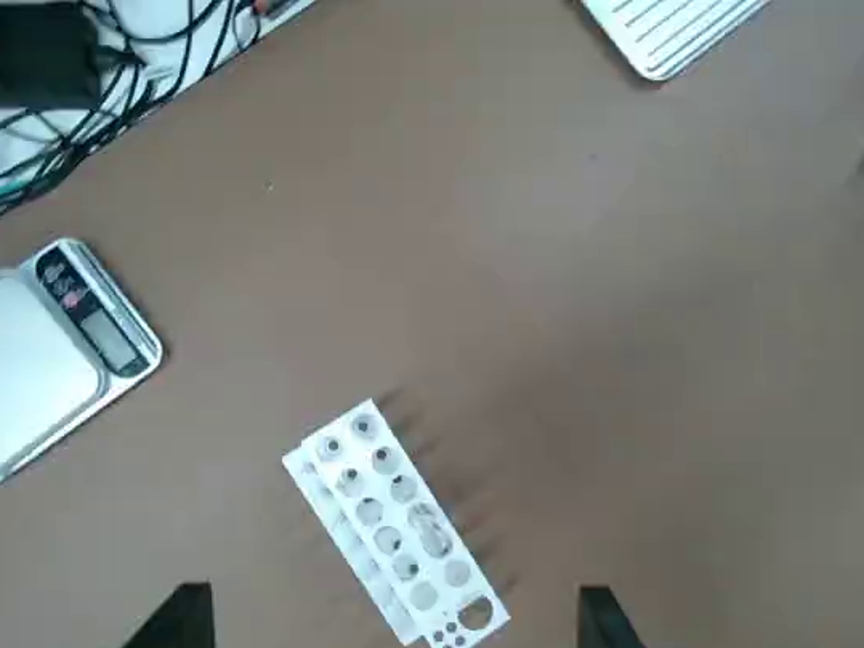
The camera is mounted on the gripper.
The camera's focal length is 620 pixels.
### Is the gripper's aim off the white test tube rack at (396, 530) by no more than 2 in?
no

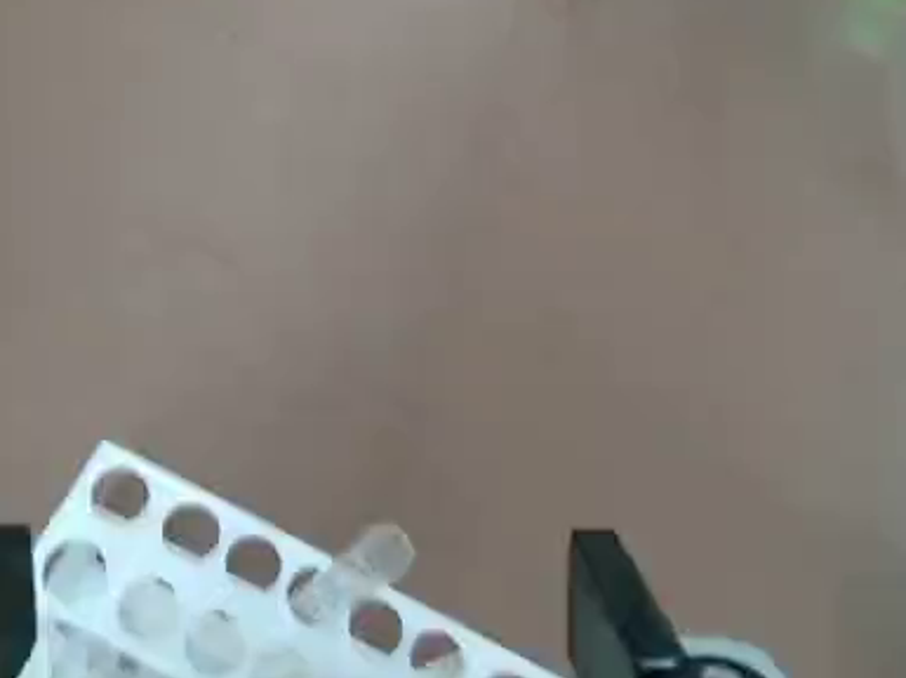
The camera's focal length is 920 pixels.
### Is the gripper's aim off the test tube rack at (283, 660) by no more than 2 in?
no

